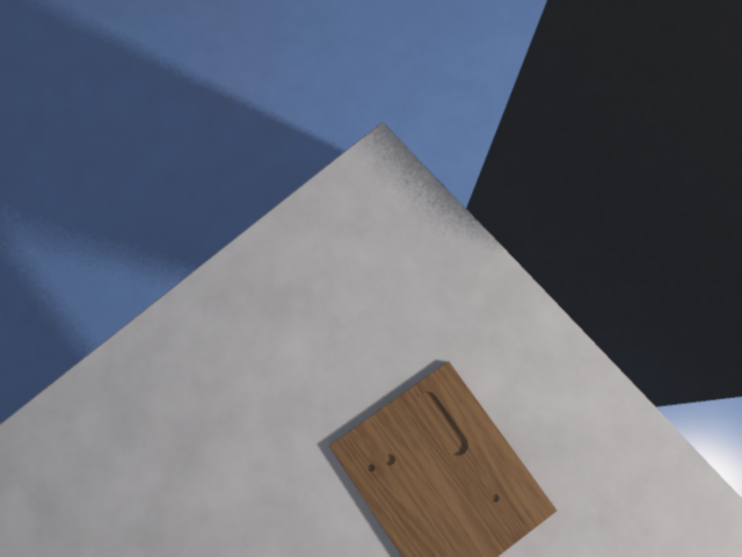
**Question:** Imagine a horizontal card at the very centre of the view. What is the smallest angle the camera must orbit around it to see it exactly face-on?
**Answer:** 14°

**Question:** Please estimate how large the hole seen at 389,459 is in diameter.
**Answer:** 0.011 meters

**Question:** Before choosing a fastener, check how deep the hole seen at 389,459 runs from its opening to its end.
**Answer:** 0.004 meters

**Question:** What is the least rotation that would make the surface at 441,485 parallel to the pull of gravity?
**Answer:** 90°

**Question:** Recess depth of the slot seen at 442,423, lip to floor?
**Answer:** 0.005 meters

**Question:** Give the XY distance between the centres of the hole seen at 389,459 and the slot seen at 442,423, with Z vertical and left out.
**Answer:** 0.064 meters

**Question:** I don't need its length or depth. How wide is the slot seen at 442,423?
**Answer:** 0.021 meters

